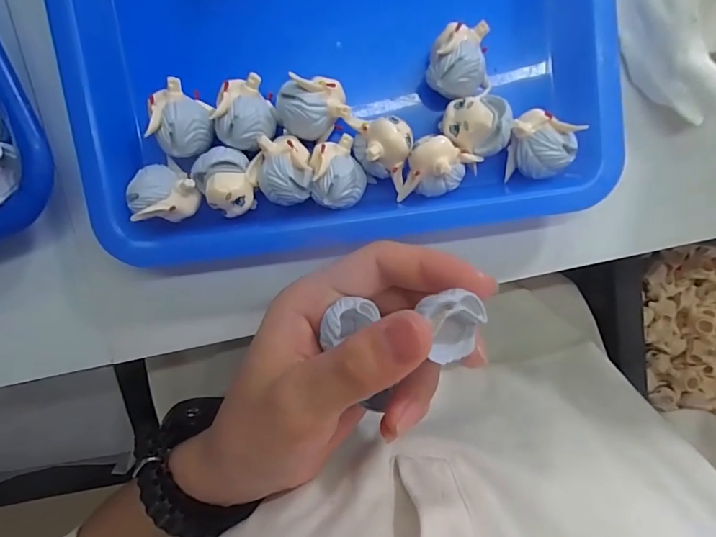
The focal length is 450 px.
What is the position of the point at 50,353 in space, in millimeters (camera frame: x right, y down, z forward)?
(-151, 42, 220)

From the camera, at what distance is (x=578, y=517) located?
6.46 inches

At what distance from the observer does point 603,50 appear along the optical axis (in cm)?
17.7

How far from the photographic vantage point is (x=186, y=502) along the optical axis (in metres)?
0.186

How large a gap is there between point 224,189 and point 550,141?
13.3cm

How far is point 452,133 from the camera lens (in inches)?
7.27

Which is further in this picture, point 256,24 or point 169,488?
point 256,24

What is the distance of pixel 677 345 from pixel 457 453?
0.300 metres

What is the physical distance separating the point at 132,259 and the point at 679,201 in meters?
0.251

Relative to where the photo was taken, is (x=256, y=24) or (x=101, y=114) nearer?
(x=101, y=114)

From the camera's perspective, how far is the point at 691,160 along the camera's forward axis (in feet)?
0.690

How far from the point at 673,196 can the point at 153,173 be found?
0.235 metres

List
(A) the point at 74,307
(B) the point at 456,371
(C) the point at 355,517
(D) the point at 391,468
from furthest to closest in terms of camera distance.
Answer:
(B) the point at 456,371, (A) the point at 74,307, (D) the point at 391,468, (C) the point at 355,517

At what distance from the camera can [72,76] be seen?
0.179m

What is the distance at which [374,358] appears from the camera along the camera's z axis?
0.132 metres

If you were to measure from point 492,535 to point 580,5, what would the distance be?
0.676 ft

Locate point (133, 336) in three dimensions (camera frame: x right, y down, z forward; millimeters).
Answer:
(-110, 33, 219)

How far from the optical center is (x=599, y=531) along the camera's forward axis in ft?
0.527

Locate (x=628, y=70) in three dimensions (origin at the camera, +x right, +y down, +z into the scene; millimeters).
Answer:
(121, -88, 200)

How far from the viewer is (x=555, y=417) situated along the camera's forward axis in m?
0.215

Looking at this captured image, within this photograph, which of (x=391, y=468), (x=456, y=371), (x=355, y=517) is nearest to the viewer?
(x=355, y=517)

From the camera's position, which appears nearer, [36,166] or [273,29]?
[36,166]
